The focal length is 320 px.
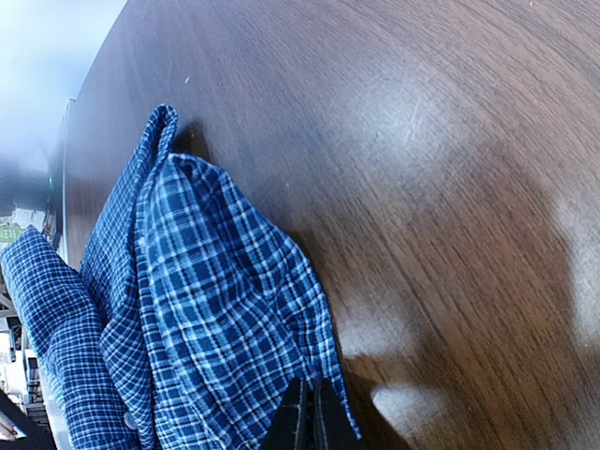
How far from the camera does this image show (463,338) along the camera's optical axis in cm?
7.4

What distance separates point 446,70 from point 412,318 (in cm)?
7.4

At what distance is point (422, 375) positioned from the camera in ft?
0.258

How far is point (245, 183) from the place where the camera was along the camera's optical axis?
0.420 ft

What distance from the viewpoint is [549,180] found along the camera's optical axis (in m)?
0.064

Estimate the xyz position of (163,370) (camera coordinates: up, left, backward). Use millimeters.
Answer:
(-70, 67, -129)

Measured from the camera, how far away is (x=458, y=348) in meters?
0.074

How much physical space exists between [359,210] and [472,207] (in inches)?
1.35

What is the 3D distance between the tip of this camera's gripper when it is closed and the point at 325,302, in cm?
3.1

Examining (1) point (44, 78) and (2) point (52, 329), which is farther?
(1) point (44, 78)

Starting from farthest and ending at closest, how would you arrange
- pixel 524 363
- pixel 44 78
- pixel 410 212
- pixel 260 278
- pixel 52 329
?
pixel 44 78, pixel 52 329, pixel 260 278, pixel 410 212, pixel 524 363

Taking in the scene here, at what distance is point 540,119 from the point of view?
0.066 m

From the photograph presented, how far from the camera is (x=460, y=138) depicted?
3.14 inches

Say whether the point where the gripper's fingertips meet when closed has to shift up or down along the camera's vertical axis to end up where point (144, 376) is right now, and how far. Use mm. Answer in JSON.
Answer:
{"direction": "down", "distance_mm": 27}

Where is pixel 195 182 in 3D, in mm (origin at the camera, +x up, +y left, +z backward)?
(15, 41, -114)

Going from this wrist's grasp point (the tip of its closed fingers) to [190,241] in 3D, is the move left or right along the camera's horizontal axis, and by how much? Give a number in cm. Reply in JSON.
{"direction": "left", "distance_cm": 4.1}

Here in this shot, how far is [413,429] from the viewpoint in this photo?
0.077 meters

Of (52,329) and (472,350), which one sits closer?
(472,350)

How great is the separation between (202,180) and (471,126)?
9.4cm

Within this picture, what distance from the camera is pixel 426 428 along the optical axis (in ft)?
0.246

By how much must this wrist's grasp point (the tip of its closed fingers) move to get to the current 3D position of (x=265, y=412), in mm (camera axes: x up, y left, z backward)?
(-12, 15, -6)

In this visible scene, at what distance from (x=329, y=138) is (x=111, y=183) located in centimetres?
20.9

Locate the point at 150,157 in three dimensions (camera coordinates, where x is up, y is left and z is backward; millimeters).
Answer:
(36, 84, -158)

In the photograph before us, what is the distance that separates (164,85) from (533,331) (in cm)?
23.4

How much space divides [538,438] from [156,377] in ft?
0.516

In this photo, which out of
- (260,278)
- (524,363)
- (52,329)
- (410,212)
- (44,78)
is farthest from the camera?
(44,78)

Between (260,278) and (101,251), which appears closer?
(260,278)
